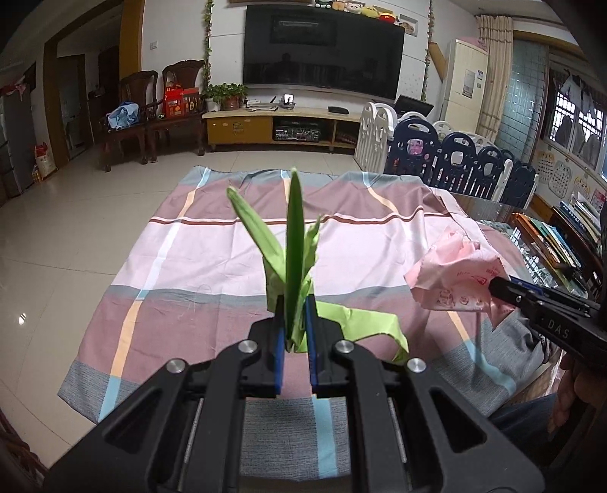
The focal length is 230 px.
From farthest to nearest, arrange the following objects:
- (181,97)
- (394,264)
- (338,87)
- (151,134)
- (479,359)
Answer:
(338,87)
(151,134)
(181,97)
(394,264)
(479,359)

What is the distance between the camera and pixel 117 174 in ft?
5.802

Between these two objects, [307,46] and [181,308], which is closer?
[181,308]

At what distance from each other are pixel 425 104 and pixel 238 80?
2.081 m

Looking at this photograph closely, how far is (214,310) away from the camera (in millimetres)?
244

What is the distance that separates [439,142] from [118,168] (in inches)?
115.03

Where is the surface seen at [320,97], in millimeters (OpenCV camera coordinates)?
(269, -1570, 2135)

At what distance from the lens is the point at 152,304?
0.774 ft

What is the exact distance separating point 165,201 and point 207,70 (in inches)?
92.25

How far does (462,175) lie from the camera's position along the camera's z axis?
1.368 m

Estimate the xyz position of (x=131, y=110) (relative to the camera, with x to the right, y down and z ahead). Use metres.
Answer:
(-1.676, -1.368, 1.654)

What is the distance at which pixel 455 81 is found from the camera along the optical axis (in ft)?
5.233

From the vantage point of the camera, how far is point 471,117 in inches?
69.08

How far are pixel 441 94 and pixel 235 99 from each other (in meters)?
2.362

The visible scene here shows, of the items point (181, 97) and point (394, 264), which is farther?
point (181, 97)

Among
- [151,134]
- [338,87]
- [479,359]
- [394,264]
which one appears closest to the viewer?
[479,359]

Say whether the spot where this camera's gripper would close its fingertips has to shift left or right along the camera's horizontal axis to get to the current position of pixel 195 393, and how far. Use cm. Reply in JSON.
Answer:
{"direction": "left", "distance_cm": 3.3}

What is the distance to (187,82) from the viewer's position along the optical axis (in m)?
1.861

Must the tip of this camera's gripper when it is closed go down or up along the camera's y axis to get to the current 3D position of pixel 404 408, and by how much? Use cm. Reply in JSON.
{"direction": "down", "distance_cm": 1.8}

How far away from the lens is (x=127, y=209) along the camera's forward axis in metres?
1.310

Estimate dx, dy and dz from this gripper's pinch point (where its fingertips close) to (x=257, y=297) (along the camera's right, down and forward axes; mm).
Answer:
(-43, 27, 134)

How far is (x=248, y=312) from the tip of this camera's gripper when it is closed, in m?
0.134

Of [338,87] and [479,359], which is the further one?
[338,87]

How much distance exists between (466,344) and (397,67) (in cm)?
279.6

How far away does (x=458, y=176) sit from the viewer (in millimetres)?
1385

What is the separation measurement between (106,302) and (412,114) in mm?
2574

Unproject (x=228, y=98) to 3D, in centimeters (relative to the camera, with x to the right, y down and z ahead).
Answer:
(-62.2, -136.5, 181.2)
